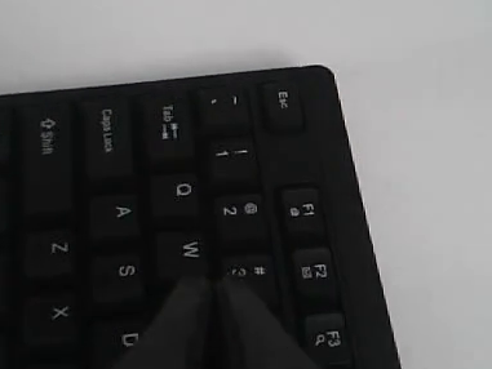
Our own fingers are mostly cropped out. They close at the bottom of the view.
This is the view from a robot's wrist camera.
Prompt: Compute the depth of the keyboard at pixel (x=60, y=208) in camera coordinates. Measure in cm. A rough figure will do. Reply in plain English.
Response: Estimated at 19 cm.

Prompt: Is the keyboard right of the gripper or left of it? Reply in plain English.
Response: I'm going with left.

